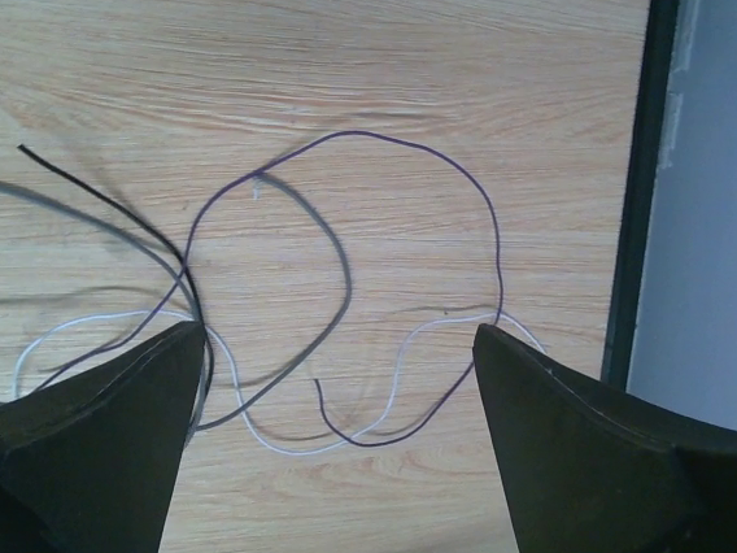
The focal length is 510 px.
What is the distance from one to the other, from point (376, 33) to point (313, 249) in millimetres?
118

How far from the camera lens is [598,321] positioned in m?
0.35

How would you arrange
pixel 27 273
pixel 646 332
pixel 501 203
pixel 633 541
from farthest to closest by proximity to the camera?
1. pixel 646 332
2. pixel 501 203
3. pixel 27 273
4. pixel 633 541

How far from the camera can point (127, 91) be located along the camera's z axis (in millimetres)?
235

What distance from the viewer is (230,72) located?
0.809 ft

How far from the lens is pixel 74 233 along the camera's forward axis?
243 mm

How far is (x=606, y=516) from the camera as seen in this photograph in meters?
0.07

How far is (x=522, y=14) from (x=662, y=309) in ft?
0.83

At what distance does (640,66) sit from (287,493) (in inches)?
13.47

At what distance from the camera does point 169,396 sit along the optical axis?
0.12 meters

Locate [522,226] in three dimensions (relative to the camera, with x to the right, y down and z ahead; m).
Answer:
(0.095, -0.031, 0.317)

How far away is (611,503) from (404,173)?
0.23m

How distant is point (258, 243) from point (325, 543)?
0.667 ft

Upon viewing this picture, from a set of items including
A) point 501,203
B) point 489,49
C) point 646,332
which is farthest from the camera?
point 646,332

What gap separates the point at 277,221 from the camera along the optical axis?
10.69 inches

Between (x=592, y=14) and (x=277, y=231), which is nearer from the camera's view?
(x=277, y=231)

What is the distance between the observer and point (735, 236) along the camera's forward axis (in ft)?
1.13

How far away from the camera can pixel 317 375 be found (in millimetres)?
300

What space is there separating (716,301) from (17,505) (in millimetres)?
413

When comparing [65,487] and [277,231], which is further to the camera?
[277,231]

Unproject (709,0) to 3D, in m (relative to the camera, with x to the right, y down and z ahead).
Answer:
(0.230, -0.186, 0.346)

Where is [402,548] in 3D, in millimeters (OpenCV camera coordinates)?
(24, 187, 351)

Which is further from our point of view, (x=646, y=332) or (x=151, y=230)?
(x=646, y=332)
